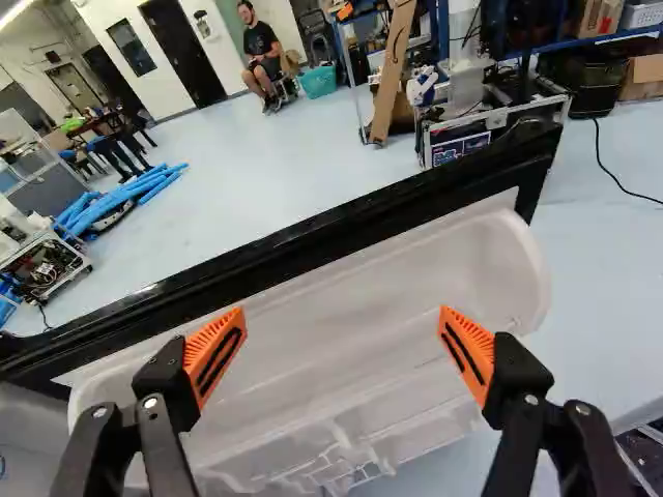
I want to know how far the surface at [468, 379] is from the camera.
Options: 27 centimetres | 54 centimetres | 7 centimetres | 14 centimetres
14 centimetres
Estimate how far the surface at [314, 35] lies from the surface at [148, 176] in the physical scene.
Options: 696 centimetres | 323 centimetres
323 centimetres
Which one is less deep in the scene, the surface at [554, 18] or the surface at [612, 463]?
Options: the surface at [554, 18] | the surface at [612, 463]
the surface at [612, 463]
Identify whichever of the surface at [510, 16] and the surface at [108, 363] lies farther from the camera.
Options: the surface at [510, 16] | the surface at [108, 363]
the surface at [510, 16]
Depth order question: does the surface at [148, 176] come after the surface at [314, 35] going away from the camera?
Options: Yes | No
No
